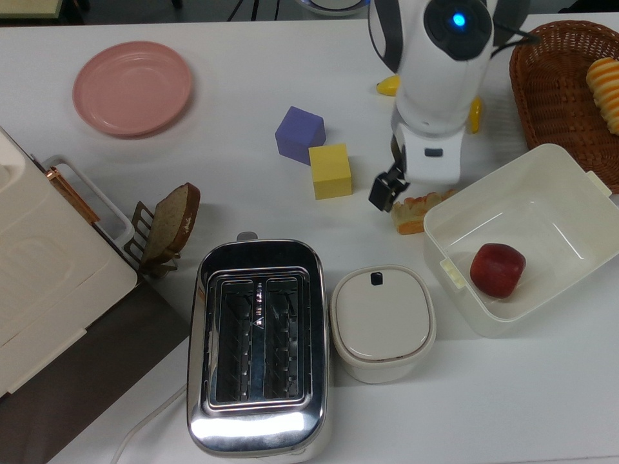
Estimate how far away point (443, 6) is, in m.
0.55
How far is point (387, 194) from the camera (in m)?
0.76
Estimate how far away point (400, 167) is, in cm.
75.2
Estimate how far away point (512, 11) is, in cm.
63.2
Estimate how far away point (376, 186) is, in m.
0.77
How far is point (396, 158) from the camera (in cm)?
74.5
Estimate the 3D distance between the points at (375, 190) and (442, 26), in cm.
27.5
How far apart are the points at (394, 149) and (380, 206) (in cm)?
8.9
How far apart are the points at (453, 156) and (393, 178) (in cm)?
11.8
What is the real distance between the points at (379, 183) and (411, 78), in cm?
19.4
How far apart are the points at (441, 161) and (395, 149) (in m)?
0.09
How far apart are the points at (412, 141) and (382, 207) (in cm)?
15.1
